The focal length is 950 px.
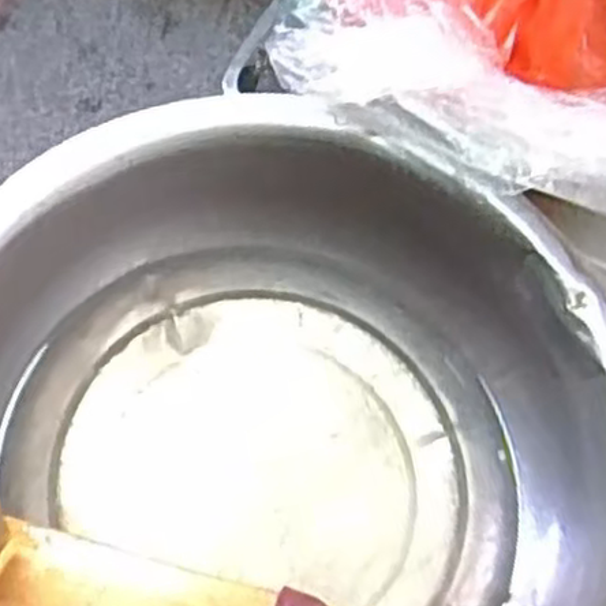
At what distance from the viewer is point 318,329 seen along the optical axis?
0.657 metres

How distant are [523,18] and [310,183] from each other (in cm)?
16.8

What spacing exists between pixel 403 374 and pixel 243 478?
13.0cm

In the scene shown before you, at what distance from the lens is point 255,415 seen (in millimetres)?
645

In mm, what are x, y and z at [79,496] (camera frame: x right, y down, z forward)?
(-147, 127, 610)

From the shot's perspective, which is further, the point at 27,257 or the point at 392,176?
the point at 392,176

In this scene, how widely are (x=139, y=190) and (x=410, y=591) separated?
309 millimetres

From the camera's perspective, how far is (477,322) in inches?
25.27

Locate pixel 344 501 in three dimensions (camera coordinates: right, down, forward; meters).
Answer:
(0.027, 0.132, 0.634)

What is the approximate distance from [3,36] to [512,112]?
993 mm

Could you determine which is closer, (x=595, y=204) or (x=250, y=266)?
(x=595, y=204)

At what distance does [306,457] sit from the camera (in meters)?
0.642

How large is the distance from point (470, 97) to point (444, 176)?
0.166 feet

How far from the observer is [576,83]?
23.90 inches

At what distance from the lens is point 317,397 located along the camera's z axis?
0.650 metres

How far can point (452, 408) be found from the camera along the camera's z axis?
2.157ft

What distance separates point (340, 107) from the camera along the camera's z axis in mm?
581

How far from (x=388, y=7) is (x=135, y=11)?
0.895 meters

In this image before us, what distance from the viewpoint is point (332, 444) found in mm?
644

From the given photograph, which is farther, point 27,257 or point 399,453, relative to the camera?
point 399,453

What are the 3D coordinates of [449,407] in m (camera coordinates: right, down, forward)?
(0.098, 0.071, 0.658)
